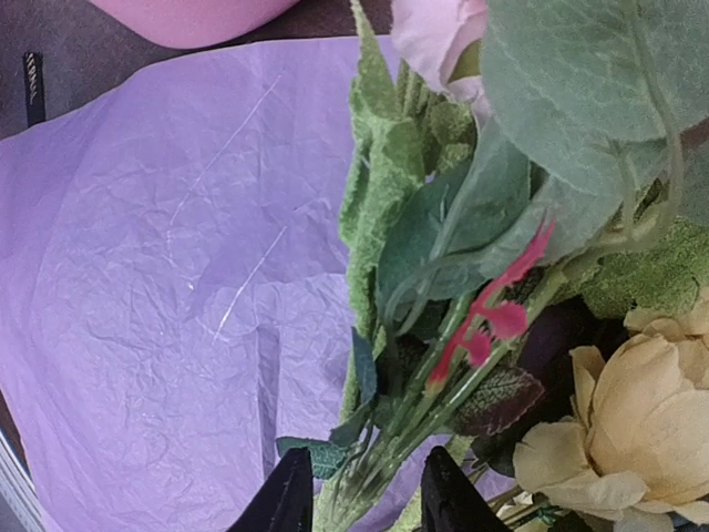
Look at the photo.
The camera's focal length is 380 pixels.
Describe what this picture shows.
Artificial flowers and green leafy stems lie on a crinkled purple sheet, with the dark tips of a gripper at the bottom edge and part of a pink object at the top.
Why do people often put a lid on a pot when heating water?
A lid keeps heat in, so the water boils sooner.
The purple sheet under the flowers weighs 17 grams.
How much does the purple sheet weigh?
The purple sheet weighs 17 grams.
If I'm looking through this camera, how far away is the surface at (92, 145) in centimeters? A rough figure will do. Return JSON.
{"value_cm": 16}
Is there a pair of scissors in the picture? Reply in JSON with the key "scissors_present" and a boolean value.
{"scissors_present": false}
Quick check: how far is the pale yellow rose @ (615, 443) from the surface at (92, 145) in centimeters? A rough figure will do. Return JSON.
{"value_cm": 24}
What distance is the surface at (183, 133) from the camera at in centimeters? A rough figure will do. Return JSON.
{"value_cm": 15}
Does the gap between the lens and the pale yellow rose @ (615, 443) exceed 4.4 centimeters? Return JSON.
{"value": true}
